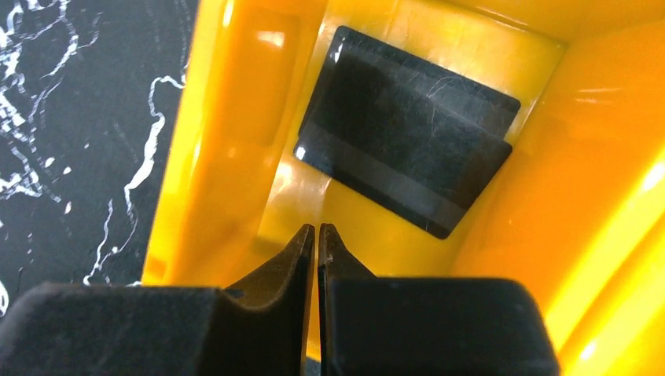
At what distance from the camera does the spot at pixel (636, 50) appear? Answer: 3.7in
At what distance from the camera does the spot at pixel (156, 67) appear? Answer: 6.7in
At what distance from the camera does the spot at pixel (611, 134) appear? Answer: 3.6in
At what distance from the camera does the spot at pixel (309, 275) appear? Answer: 4.7in
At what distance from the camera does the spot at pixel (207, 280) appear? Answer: 5.4in
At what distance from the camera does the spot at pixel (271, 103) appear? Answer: 5.2in
